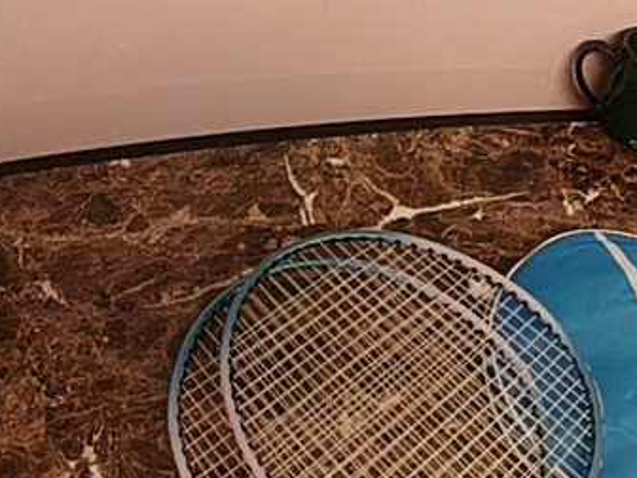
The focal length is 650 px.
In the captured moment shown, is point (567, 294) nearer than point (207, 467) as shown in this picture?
No

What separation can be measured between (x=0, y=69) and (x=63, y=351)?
0.218 m

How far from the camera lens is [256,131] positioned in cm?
52.0

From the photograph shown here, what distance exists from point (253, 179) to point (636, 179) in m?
0.320

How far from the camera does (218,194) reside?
47.4cm

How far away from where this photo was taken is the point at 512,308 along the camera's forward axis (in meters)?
0.399

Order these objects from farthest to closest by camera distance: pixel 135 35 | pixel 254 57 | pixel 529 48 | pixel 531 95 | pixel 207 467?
pixel 531 95, pixel 529 48, pixel 254 57, pixel 135 35, pixel 207 467

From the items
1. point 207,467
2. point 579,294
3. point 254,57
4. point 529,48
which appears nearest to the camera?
point 207,467

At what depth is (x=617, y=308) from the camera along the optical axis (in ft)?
1.322

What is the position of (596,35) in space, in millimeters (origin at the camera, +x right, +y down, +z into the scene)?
(241, -181, 516)

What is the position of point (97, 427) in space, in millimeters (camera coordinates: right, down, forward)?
(-132, 110, 360)

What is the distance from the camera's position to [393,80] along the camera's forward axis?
1.713 ft

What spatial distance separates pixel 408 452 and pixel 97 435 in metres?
0.182

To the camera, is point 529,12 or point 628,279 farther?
point 529,12

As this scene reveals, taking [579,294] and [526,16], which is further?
[526,16]

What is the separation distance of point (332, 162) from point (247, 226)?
0.090 meters

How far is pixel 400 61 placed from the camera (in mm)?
507

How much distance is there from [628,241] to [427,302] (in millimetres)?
159

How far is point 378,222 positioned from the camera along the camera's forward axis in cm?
46.6

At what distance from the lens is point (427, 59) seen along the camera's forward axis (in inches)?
20.09

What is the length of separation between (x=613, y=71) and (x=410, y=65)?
7.16 inches

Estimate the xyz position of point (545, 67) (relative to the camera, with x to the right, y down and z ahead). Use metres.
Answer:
(0.197, -0.152, 0.535)

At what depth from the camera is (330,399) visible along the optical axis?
375mm
